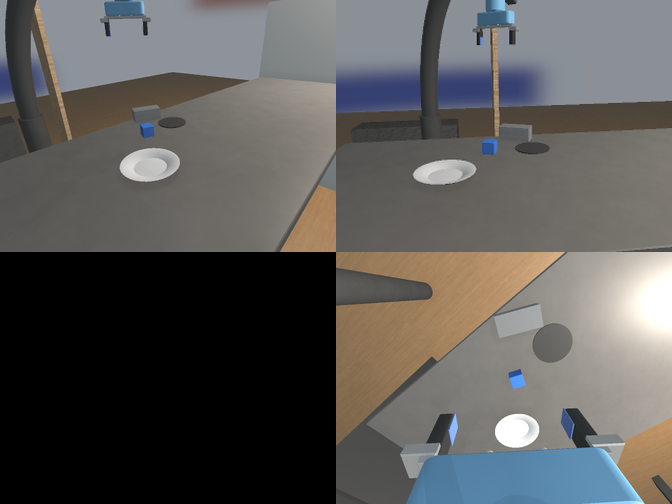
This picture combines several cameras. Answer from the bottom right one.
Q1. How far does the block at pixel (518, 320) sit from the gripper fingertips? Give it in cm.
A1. Approx. 26.6 centimeters

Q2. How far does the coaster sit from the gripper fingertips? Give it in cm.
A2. Approx. 32.5 centimeters

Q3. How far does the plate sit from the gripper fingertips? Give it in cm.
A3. Approx. 42.5 centimeters

